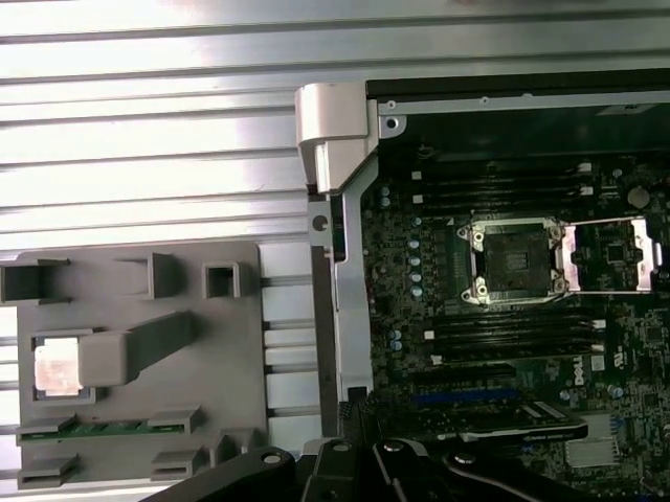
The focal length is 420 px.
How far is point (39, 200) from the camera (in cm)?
37.9
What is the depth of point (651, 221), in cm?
37.1
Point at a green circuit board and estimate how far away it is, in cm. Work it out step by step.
Location: (566, 360)
Opposite edges: (516, 161), (516, 456)
Apparent size = 456 - 161 = 295 px
Physical size ~ 26.0 cm
Distance = focal length * physical size / apparent size = 420 * 26.0 / 295 = 37.0 cm
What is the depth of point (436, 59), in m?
0.39
